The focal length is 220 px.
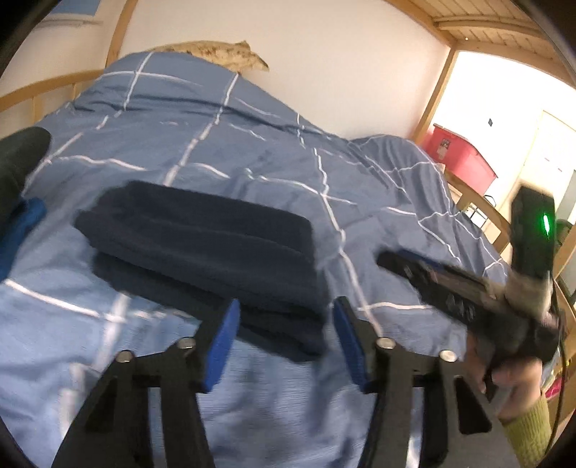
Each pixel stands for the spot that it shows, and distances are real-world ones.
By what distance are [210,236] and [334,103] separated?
1121mm

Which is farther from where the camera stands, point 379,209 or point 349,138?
point 349,138

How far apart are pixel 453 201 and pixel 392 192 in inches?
16.31

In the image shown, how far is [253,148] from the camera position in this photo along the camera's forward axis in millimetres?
470

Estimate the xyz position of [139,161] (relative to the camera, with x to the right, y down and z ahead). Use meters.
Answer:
(-0.263, -0.151, 0.317)

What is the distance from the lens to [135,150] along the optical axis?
32.8cm

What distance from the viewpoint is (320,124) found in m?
1.048

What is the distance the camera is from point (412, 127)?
3.538 ft

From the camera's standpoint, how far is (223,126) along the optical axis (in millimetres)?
533

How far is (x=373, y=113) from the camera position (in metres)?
1.025

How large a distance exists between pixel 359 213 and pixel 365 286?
220 millimetres

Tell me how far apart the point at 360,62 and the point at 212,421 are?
4.552 feet

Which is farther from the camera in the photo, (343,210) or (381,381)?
(343,210)

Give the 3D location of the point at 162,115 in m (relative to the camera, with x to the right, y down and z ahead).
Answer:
(-0.354, -0.376, 0.490)

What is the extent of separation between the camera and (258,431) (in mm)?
120

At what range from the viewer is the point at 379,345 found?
76mm

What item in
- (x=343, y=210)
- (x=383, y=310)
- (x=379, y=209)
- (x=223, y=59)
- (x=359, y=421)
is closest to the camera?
(x=359, y=421)

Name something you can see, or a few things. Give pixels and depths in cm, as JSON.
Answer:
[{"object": "dark navy folded fleece pants", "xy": [202, 248], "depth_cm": 19.7}]
